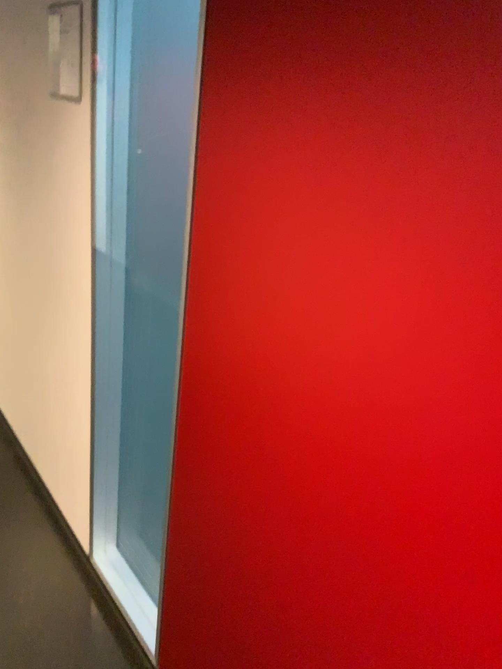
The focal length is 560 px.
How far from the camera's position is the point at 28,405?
2236 mm

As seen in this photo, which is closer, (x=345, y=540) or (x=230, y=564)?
(x=345, y=540)

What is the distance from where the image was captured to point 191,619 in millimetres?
1329

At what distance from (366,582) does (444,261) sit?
1.61ft

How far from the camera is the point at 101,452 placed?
1.72 meters

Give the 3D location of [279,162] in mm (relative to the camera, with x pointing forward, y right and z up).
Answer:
(837, 44, 247)

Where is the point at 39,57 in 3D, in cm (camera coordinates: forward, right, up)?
(157, -59, 76)

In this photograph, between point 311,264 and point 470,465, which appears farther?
point 311,264

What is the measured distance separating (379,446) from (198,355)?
45 centimetres

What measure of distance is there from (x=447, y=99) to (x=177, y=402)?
80 cm

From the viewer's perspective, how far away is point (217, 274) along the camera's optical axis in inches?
39.9

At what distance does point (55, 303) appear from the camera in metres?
1.77

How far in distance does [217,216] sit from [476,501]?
0.61m

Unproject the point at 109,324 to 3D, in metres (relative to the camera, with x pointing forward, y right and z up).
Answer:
(1.56, -0.39, 0.01)

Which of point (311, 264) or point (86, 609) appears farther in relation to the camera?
point (86, 609)

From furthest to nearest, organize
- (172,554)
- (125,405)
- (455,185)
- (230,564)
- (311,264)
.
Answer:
(125,405)
(172,554)
(230,564)
(311,264)
(455,185)

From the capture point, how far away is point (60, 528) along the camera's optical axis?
6.89 feet

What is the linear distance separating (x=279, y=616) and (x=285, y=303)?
58 centimetres

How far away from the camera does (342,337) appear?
2.59 ft

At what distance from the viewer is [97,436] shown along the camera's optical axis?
1.69 m

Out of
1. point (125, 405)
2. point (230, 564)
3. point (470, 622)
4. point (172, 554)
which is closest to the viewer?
point (470, 622)

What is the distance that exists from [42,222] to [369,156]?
1330mm

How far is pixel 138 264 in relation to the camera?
1500 millimetres
